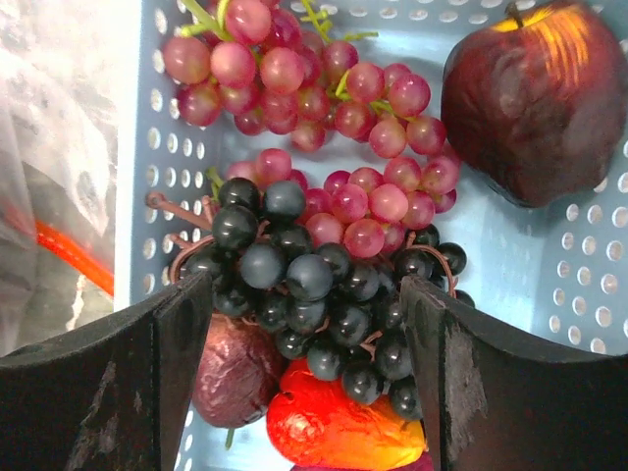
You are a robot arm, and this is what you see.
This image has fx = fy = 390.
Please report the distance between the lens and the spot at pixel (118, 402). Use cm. 7.7 cm
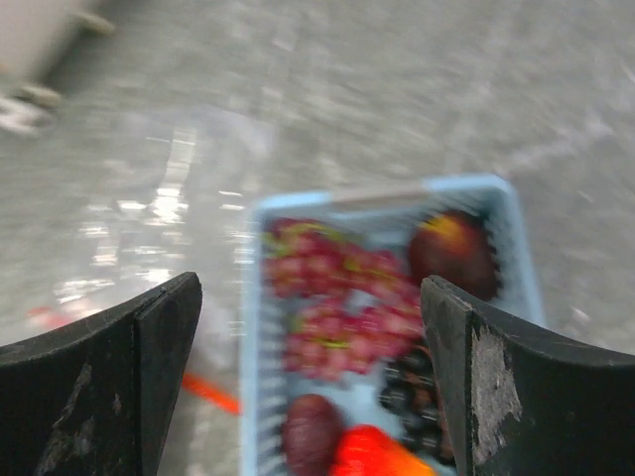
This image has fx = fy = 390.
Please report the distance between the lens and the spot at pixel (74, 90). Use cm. 52.0 cm
